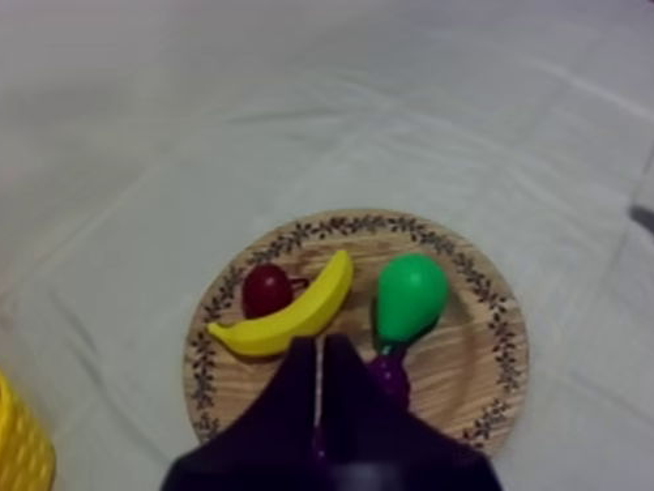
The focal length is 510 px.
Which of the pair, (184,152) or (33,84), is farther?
(184,152)

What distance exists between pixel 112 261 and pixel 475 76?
586mm

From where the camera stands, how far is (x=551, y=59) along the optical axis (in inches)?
29.45

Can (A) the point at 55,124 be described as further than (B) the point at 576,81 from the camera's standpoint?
No

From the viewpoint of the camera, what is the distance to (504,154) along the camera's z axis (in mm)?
614

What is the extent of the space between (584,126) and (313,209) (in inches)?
15.96

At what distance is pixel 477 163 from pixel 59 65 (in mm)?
516

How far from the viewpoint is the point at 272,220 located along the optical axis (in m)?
0.585

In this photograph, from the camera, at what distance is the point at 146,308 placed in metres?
0.528

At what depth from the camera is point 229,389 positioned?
45.2 centimetres

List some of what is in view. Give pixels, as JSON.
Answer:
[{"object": "grapes", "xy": [392, 380]}]

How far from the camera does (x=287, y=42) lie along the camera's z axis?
0.748m

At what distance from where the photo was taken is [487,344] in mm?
449

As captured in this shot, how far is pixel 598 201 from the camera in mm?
549

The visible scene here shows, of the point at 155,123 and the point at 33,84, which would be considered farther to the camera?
the point at 155,123

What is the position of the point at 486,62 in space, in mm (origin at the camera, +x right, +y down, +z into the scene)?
(260, -297, 753)

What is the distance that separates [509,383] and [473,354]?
45 millimetres

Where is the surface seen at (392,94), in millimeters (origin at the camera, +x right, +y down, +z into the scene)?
(97, -221, 716)
